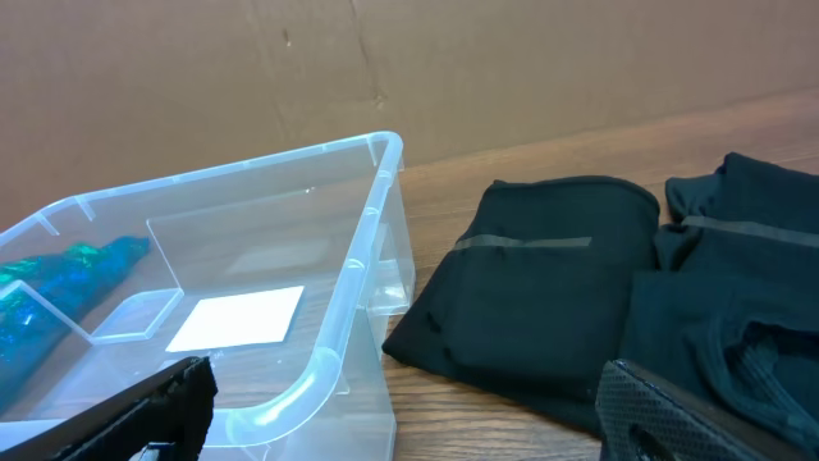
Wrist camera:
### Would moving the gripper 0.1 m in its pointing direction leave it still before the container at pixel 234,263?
Yes.

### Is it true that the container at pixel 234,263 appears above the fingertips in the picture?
Yes.

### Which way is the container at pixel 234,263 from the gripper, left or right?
Left.

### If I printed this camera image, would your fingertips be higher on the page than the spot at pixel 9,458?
Yes.

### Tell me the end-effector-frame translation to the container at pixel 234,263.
Left 0.187 m, down 0.149 m, forward 0.319 m.

